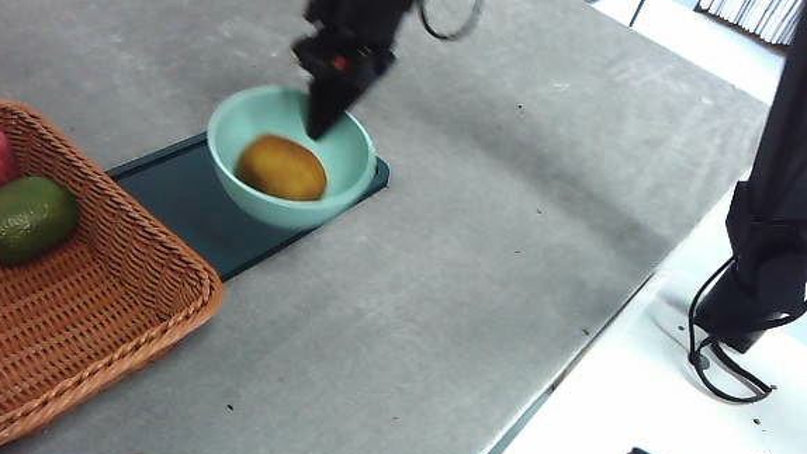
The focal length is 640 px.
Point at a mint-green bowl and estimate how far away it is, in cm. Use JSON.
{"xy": [272, 110], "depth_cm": 58.7}
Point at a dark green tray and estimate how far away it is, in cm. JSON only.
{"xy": [175, 182], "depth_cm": 60.1}
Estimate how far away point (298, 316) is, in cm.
53.0
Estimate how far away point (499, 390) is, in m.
0.52
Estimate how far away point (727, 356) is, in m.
0.59
